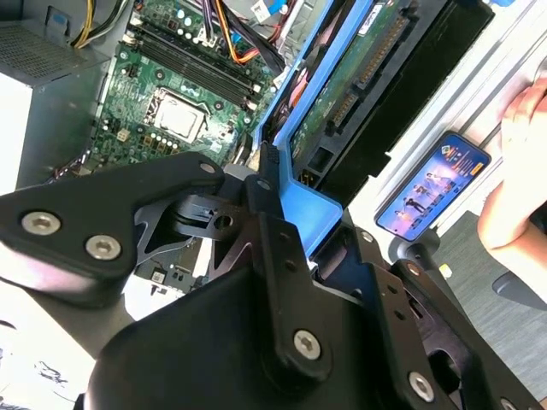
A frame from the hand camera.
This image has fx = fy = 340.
Input: Tell me how long the phone at (453, 164) is, end to end. [inches] Just the number.
Output: 6.4
Input: Quick one: depth of the phone at (453, 164) in inches? Just the number.
Output: 17.9
